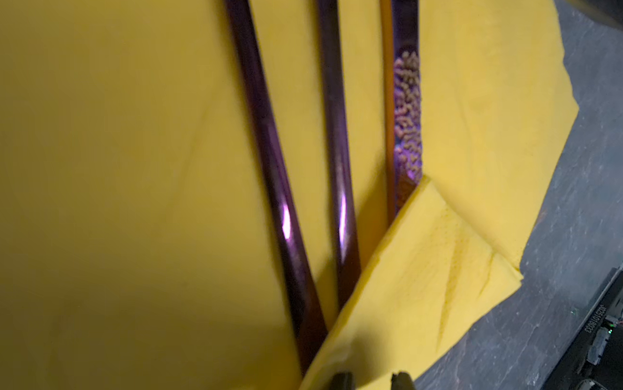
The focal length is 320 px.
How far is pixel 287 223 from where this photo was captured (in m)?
0.075

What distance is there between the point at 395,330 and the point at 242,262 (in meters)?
0.055

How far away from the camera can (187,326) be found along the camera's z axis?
0.071 metres

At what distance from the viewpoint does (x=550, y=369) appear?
0.234m

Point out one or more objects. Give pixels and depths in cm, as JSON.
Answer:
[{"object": "napkin", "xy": [79, 181], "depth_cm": 5.7}]

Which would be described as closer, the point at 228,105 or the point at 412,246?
the point at 228,105

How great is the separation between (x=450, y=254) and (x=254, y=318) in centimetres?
6.6

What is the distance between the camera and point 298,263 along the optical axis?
3.13 inches

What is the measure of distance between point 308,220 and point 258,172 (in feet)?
0.055

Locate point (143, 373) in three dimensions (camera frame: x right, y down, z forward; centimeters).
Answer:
(-3.2, 3.3, 6.9)

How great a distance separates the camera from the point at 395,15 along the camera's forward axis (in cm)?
7.5

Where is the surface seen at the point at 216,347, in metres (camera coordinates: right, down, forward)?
(-0.020, 0.032, 0.075)

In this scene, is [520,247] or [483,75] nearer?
[483,75]

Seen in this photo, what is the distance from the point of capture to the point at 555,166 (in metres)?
0.147

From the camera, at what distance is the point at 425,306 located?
0.103 m

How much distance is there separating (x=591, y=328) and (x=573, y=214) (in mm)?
170

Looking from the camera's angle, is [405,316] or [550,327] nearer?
[405,316]

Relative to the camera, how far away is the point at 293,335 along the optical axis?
8.5 centimetres
